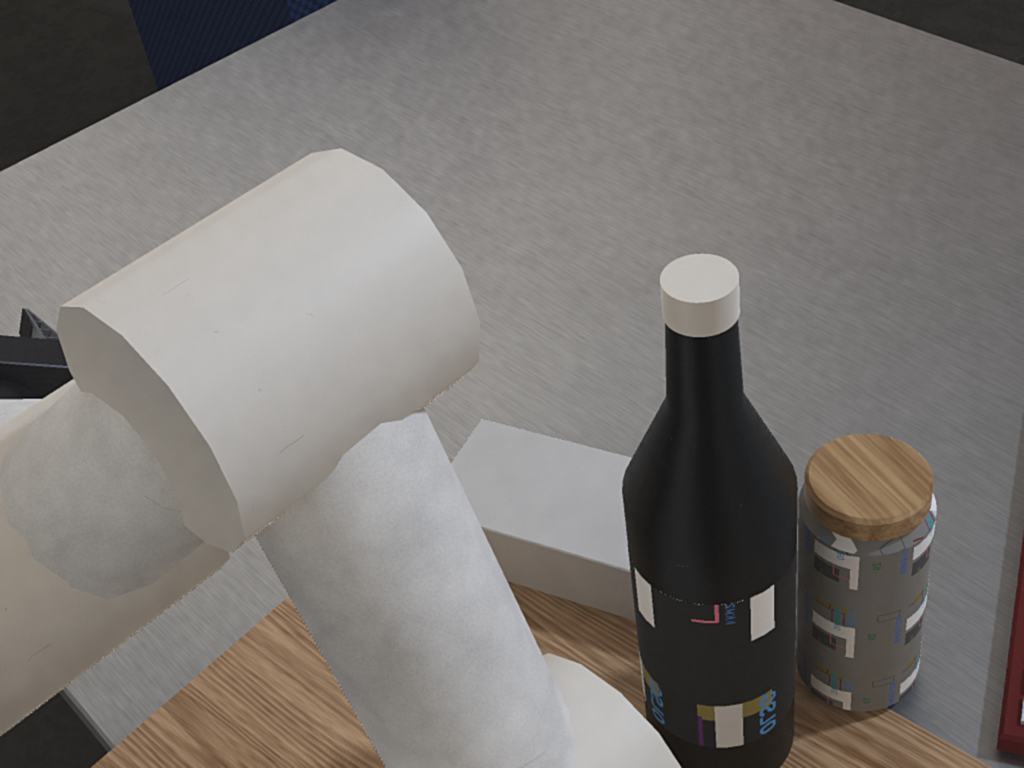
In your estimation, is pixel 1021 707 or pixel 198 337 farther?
pixel 1021 707

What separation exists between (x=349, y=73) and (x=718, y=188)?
39.6 cm

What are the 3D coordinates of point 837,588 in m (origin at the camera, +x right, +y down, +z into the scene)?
(0.155, 0.097, 0.671)

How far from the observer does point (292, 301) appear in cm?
44.4

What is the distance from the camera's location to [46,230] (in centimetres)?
117.1

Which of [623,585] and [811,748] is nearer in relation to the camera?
[811,748]

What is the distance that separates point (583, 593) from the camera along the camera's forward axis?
80.3 cm

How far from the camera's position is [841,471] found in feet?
2.167

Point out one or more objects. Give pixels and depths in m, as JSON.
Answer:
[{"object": "bottle", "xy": [712, 541], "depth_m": 0.587}]

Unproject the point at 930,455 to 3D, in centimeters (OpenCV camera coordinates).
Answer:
(25.6, 4.4, 86.3)

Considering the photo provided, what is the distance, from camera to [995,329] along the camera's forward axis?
938 millimetres

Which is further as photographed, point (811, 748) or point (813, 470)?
point (811, 748)

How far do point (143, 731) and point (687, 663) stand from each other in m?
0.324

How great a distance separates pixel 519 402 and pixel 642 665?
0.290 meters

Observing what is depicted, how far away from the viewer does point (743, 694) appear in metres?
0.658

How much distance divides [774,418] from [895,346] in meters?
0.105

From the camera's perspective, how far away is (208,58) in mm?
2305

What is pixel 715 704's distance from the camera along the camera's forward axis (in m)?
0.662
